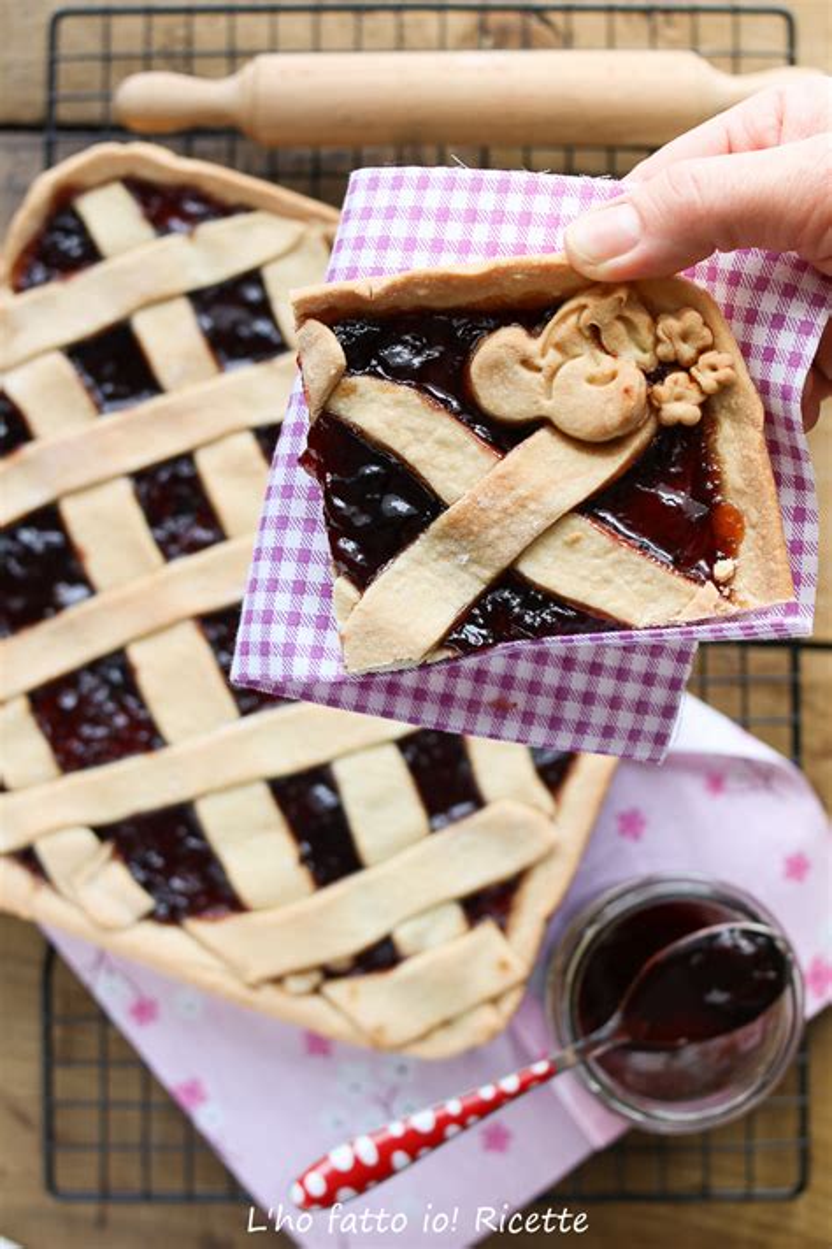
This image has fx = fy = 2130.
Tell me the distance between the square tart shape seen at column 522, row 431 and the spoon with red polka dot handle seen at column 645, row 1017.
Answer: 22.1 cm
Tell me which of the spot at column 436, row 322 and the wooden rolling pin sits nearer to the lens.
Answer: the spot at column 436, row 322
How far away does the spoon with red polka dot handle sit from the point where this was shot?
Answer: 64.5 cm
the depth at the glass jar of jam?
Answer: 65.1 cm
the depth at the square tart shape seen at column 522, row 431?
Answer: 50.4 cm
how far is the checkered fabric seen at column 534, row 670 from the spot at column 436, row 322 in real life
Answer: 10.4 cm
